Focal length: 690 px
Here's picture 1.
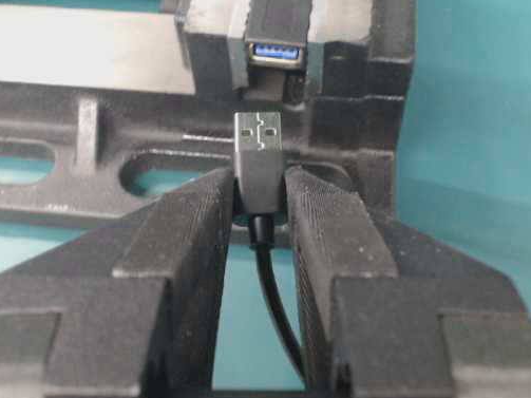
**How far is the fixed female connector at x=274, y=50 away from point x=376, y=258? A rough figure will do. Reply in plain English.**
The direct distance between the fixed female connector at x=274, y=50 and point x=376, y=258 works out to 11 cm.

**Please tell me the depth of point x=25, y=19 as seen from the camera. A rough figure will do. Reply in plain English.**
Point x=25, y=19 appears at a camera distance of 22 cm.

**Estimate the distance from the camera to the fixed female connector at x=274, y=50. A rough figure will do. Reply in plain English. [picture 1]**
Relative to the camera, the fixed female connector at x=274, y=50 sits at a depth of 19 cm.

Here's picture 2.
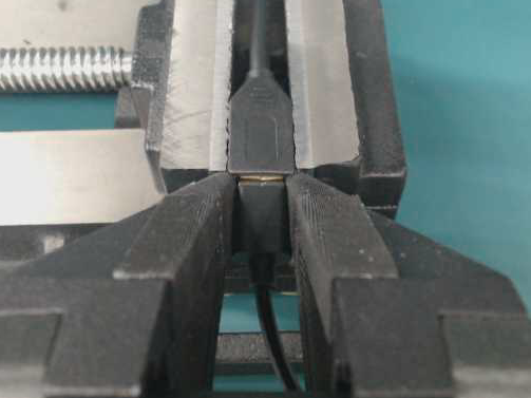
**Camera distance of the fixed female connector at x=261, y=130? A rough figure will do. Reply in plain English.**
The fixed female connector at x=261, y=130 lies at roughly 18 cm from the camera.

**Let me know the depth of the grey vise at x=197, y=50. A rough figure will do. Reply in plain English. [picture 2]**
As far as I can tell, the grey vise at x=197, y=50 is 19 cm from the camera.

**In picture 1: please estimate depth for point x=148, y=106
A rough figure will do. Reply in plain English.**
Point x=148, y=106 is at a depth of 21 cm.

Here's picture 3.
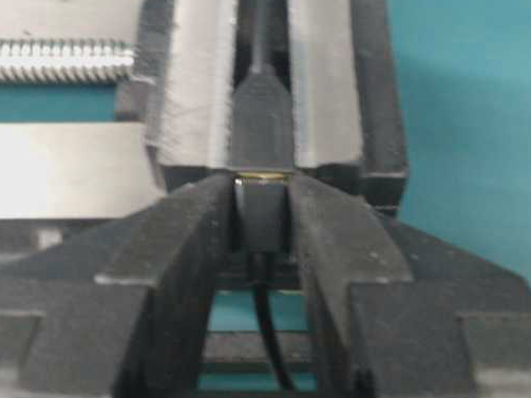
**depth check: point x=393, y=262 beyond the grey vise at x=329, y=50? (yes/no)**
no

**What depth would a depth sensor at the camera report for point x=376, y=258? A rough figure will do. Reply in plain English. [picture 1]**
Point x=376, y=258 lies at roughly 10 cm from the camera.

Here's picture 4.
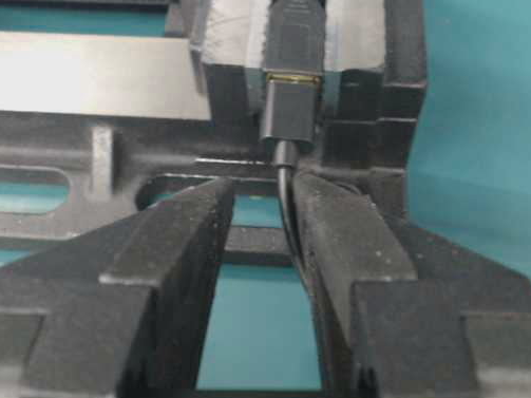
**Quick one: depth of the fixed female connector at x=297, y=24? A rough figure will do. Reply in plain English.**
The distance from the camera to the fixed female connector at x=297, y=24 is 19 cm.

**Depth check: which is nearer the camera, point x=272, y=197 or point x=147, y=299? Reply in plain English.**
Of point x=272, y=197 and point x=147, y=299, the shallower in depth is point x=147, y=299.

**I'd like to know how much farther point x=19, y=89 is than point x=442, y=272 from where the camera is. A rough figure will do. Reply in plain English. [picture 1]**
From the camera, point x=19, y=89 is more distant than point x=442, y=272 by 11 cm.

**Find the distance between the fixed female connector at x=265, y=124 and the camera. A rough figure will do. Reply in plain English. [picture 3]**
The image puts the fixed female connector at x=265, y=124 at a depth of 18 cm.

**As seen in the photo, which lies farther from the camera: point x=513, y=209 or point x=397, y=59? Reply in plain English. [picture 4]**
Of point x=513, y=209 and point x=397, y=59, the more remote from the camera is point x=513, y=209.

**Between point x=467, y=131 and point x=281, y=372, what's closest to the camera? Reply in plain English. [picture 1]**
Between point x=467, y=131 and point x=281, y=372, the lens is nearest to point x=281, y=372.

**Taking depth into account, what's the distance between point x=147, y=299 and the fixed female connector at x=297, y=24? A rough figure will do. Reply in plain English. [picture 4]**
A straight line from point x=147, y=299 to the fixed female connector at x=297, y=24 would be 13 cm long.

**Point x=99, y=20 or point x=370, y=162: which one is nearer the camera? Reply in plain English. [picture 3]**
Looking at point x=99, y=20 and point x=370, y=162, the camera sits closer to point x=370, y=162.

